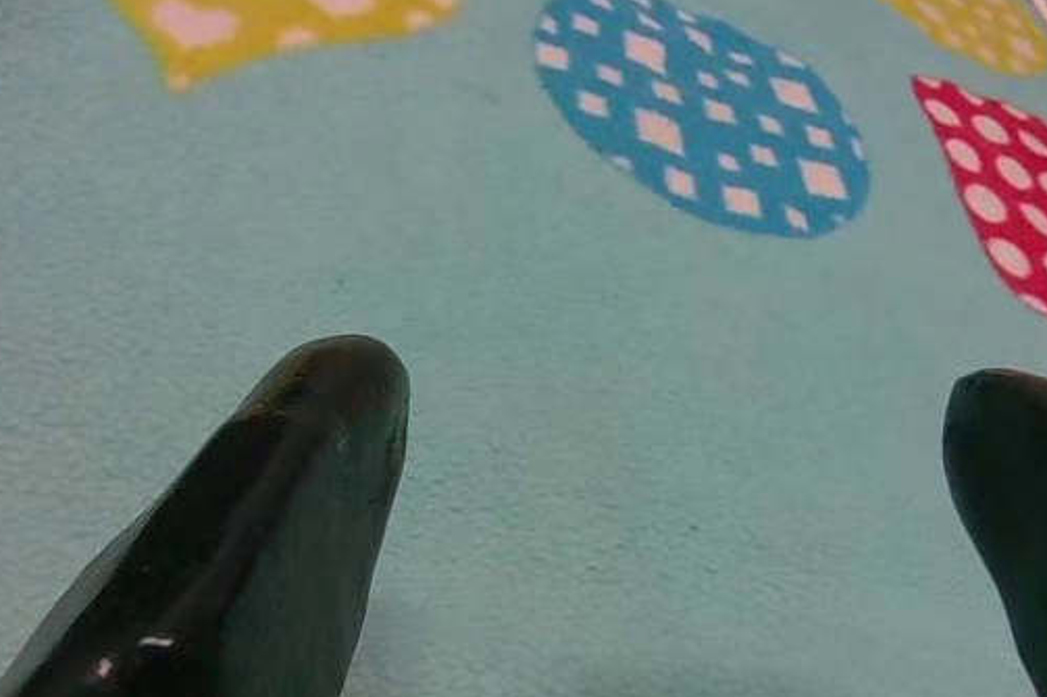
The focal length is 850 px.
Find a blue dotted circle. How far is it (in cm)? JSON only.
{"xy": [717, 119], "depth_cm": 29.4}
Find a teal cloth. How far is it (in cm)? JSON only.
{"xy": [685, 604], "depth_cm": 16.7}
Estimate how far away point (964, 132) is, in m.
0.369
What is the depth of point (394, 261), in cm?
19.4
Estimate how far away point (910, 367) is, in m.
0.249
